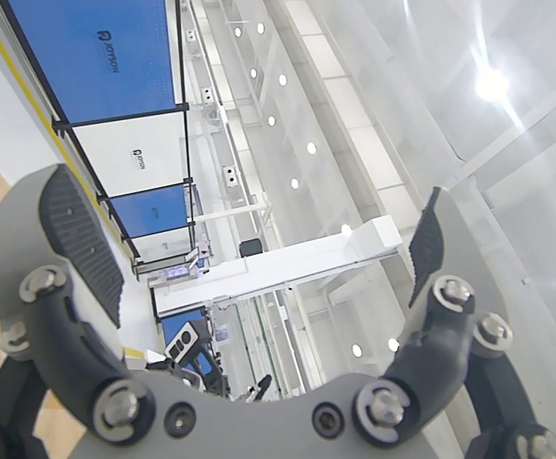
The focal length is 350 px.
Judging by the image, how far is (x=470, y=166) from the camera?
25.072ft

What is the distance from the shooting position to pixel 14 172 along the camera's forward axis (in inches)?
77.56

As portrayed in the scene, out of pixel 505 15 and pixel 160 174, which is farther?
pixel 505 15

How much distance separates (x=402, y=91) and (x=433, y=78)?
0.723 meters

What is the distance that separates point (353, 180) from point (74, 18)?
25.377 ft

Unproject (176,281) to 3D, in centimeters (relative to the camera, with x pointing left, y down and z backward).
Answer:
(213.9, 108.3, -756.2)

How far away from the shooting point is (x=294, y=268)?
798.9 cm

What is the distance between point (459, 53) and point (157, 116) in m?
6.854

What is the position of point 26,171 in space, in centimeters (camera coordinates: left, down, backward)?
(166.1, -36.8, -215.8)

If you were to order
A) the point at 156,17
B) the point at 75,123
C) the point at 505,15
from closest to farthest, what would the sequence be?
the point at 156,17 < the point at 75,123 < the point at 505,15

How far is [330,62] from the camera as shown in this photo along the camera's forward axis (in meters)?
9.019

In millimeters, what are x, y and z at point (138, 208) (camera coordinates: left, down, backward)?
(1856, -268, -4615)

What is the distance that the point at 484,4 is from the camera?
632.0 cm

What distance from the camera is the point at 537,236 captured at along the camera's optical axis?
7158 mm

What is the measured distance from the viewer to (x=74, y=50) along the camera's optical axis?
87.32 inches

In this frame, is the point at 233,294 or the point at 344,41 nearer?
the point at 233,294

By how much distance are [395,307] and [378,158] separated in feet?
11.558

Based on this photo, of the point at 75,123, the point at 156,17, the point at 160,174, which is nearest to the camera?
the point at 156,17

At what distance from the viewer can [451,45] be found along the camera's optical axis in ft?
23.374

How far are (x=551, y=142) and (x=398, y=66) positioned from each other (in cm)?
357.2

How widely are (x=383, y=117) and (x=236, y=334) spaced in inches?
274.22

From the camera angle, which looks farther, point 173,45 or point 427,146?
point 427,146

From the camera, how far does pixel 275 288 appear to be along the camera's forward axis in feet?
27.139
